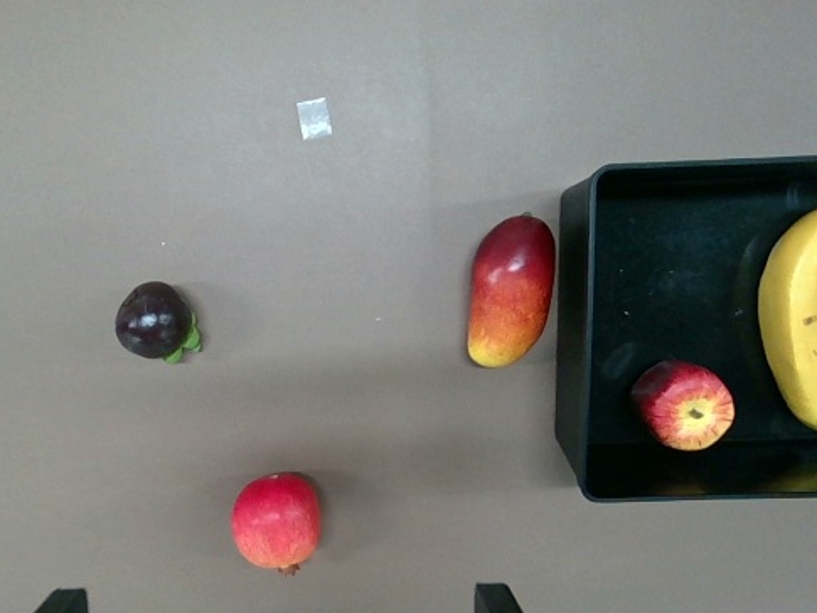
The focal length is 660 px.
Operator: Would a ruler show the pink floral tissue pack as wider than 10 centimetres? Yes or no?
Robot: no pink floral tissue pack in view
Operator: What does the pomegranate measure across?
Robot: 7.4 centimetres
